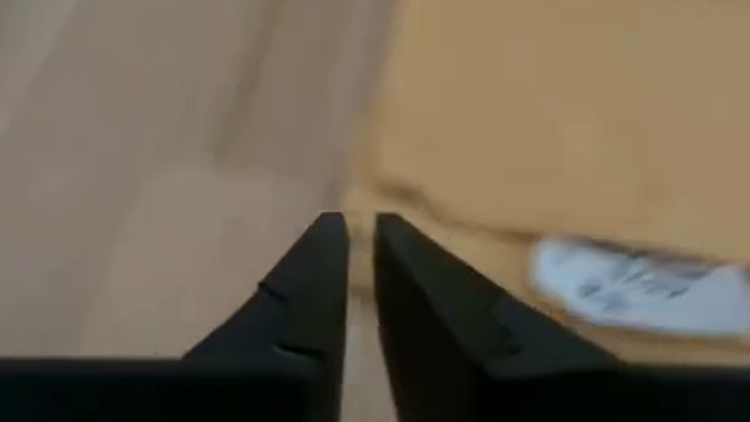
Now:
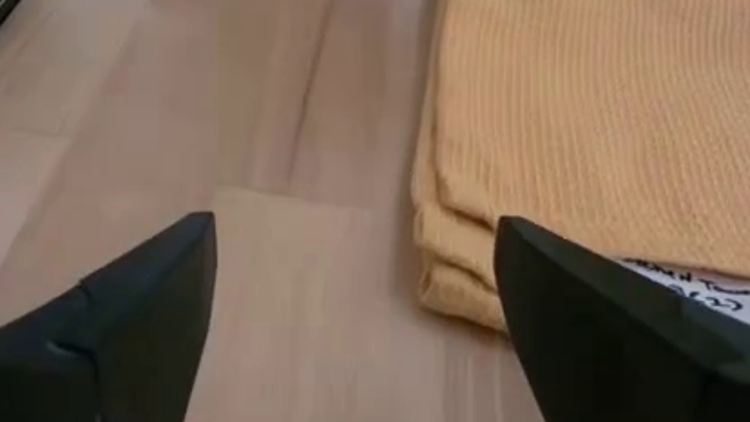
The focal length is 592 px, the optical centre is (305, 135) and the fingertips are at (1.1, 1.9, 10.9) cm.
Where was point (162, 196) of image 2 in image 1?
[93, 171]
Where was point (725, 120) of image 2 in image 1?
[719, 80]
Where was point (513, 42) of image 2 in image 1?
out of view
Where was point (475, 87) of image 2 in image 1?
[434, 51]
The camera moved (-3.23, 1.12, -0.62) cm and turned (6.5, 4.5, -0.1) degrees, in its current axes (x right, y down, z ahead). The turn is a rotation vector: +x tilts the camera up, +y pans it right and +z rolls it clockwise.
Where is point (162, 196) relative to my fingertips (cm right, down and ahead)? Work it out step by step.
Same point in image 1: (93, 171)
Lens distortion: small
Without the rotation = (93, 171) rotated by (-6.5, -4.5, 0.1) degrees = (35, 241)
Shift in x = 35 − 162 = -127 px
Pixels from centre = 35 − 305 = -270 px
Depth = (focal length × move right − pixels from centre × move ahead) ÷ shift = (592 × (-3.23) − (-270) × (-0.62)) ÷ (-127) = (-1912.16 − 167.4) ÷ (-127) = -2079.56 ÷ (-127) = 16.4 cm
Right of the camera = (x − centre x) × depth ÷ focal length = (162 − 305) × 16.4 ÷ 592 = -4.0 cm
Down from the camera = (y − centre y) × depth ÷ focal length = (196 − 135) × 16.4 ÷ 592 = 1.7 cm
From the fingertips = (right, down, depth) − fingertips = (-4.0, 1.7, 16.4) − (1.1, 1.9, 10.9) = (-5.1, -0.2, 5.5) cm
Is that point where the fingertips would close? no
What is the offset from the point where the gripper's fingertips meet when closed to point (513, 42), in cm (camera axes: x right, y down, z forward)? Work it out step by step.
Same point in image 1: out of view, so can't triangulate
Depth by eye ≈ 23.5 cm
Right of the camera = (x − centre x) × depth ÷ focal length = (513 − 305) × 23.5 ÷ 592 = 8.3 cm
Down from the camera = (y − centre y) × depth ÷ focal length = (42 − 135) × 23.5 ÷ 592 = -3.7 cm
From the fingertips = (right, down, depth) − fingertips = (8.3, -3.7, 23.5) − (1.1, 1.9, 10.9) = (7.2, -5.6, 12.6) cm
Is that point where the fingertips would close? no
